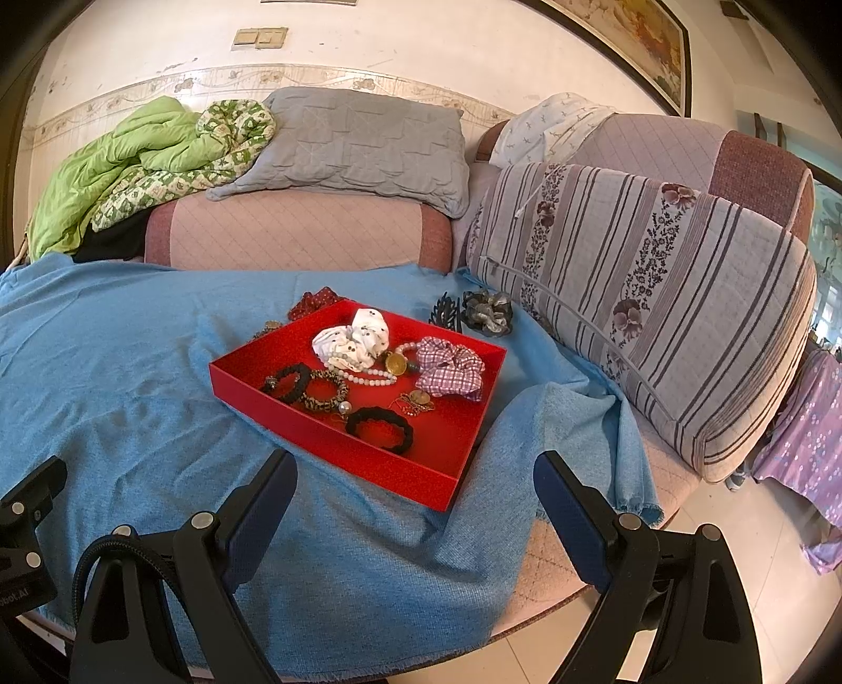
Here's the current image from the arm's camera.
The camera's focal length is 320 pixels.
### From end to end, how long is the white scrunchie near [349, 348]? Give it in millimeters. Tell me briefly.
Somewhere around 86 millimetres.

### Which one is more in the foreground, the red tray or the white scrunchie near [349, 348]? Tell me briefly.
Looks like the red tray.

